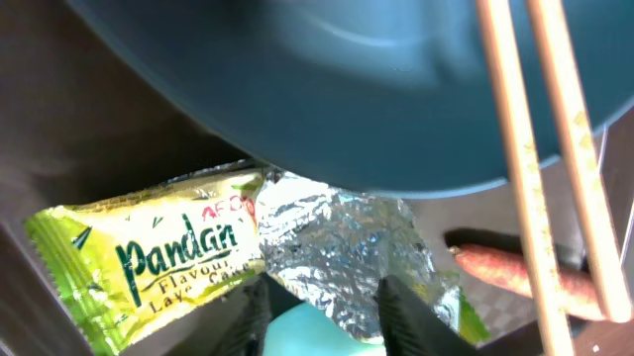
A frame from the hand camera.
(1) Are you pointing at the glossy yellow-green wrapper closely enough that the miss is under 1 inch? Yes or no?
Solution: no
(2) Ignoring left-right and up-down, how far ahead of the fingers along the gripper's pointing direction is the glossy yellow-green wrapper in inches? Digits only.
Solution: 0.3
